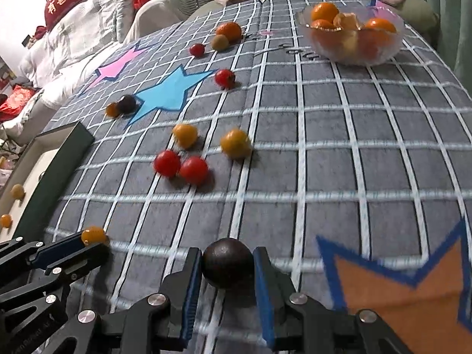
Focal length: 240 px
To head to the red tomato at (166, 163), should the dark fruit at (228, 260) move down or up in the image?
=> Up.
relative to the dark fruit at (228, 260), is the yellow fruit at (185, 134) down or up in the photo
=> Up.
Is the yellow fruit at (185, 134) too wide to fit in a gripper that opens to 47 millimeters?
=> No.
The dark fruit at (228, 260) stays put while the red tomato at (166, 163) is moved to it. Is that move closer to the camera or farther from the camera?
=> Closer.
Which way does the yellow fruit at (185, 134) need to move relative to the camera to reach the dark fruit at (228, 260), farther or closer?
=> Closer.
